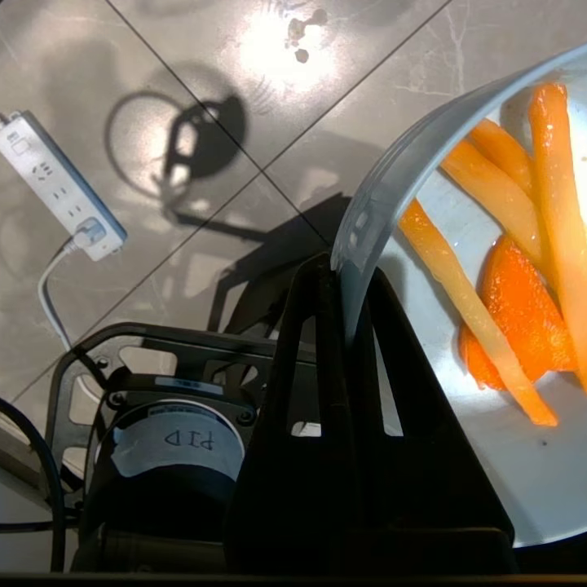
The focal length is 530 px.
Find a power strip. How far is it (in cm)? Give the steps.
Pixel: (22, 141)
Edge pixels: (43, 201), (78, 172)
Apparent size = √((78 − 43)² + (201 − 172)²) = 45 px
Real size ≈ 6.1 cm
Depth = focal length × real size / apparent size = 530 × 6.1 / 45 = 71.8 cm
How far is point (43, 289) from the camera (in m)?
0.808
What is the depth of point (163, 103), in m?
0.724
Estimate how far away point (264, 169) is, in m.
0.779
